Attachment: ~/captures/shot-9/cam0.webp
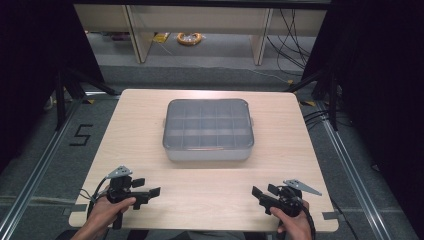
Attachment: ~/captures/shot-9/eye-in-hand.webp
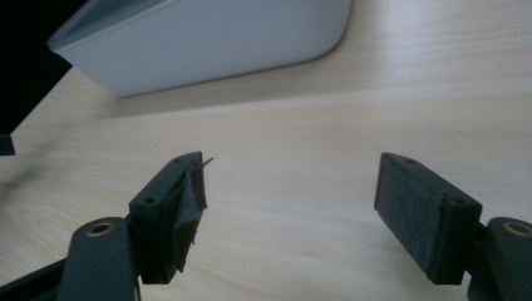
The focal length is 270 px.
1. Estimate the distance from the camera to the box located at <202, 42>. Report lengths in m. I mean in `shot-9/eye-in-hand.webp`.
The camera is 0.229 m from the box located at <202, 42>.
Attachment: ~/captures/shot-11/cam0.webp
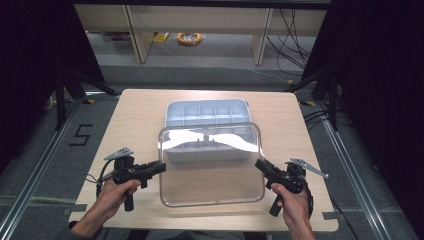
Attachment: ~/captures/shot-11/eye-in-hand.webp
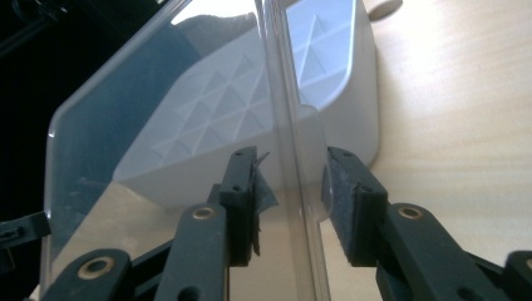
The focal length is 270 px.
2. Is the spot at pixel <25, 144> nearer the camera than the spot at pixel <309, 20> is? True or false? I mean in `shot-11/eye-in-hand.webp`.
False
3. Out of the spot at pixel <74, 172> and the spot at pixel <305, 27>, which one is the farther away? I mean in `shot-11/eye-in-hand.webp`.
The spot at pixel <305, 27>, by depth.
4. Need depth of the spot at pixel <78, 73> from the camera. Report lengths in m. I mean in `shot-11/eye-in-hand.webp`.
It's about 1.488 m away.
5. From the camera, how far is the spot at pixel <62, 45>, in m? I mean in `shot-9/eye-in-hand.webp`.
Around 0.271 m.
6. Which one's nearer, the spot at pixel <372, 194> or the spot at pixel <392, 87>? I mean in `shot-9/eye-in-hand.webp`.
The spot at pixel <372, 194> is in front.
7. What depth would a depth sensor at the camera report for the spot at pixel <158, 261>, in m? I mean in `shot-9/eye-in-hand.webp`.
Estimated at 0.069 m.
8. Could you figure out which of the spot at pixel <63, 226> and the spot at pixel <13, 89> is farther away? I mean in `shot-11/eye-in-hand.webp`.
Looks like the spot at pixel <13, 89>.
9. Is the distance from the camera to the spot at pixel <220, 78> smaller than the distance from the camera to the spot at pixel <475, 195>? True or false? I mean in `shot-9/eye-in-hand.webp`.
False
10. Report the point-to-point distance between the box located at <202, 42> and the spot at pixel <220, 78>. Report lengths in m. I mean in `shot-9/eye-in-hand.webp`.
My estimate is 0.042 m.
